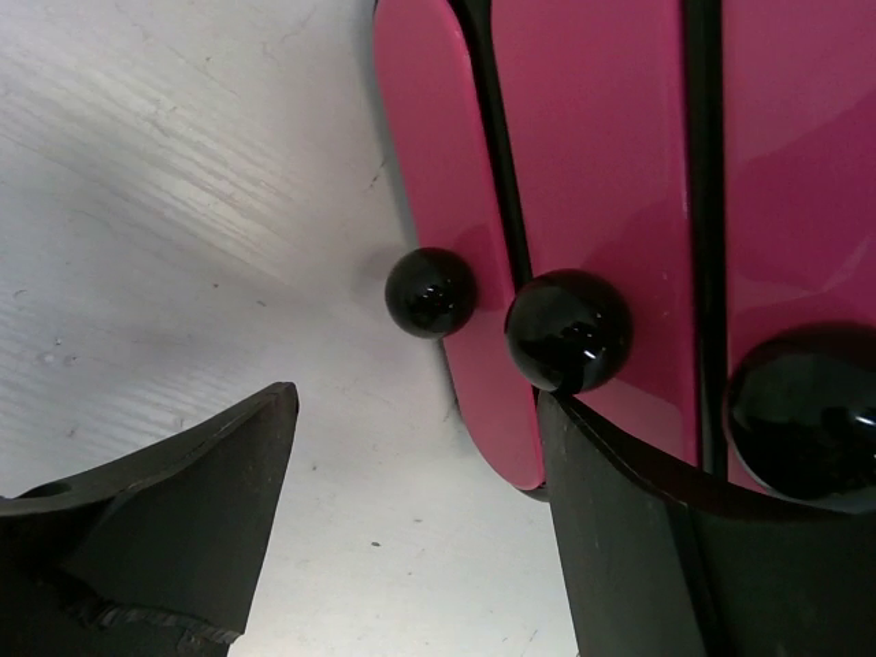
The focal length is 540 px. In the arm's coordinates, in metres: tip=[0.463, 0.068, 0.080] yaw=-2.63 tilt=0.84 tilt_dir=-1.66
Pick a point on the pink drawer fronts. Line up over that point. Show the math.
Pink drawer fronts: at (596, 151)
Spot straight below the gripper: (333, 349)
Gap right in the image: about 0.024 m
Gap up in the image: about 0.062 m
Image right, in the arm's axes = (cos(yaw), sin(yaw)) = (cos(-2.63), sin(-2.63)) = (-0.872, -0.490)
Image up, in the arm's axes = (-sin(yaw), cos(yaw)) = (0.490, -0.872)
Move = gap right * image right + gap up * image up = 0.024 * (-0.872, -0.490) + 0.062 * (0.490, -0.872) = (0.009, -0.066) m
Goal = tip + move = (0.463, 0.068) + (0.009, -0.066) = (0.472, 0.002) m
Distance to move = sqrt(0.009^2 + (-0.066)^2) = 0.067 m
Already lined up (within 0.02 m)? 0.067 >= 0.02, so no
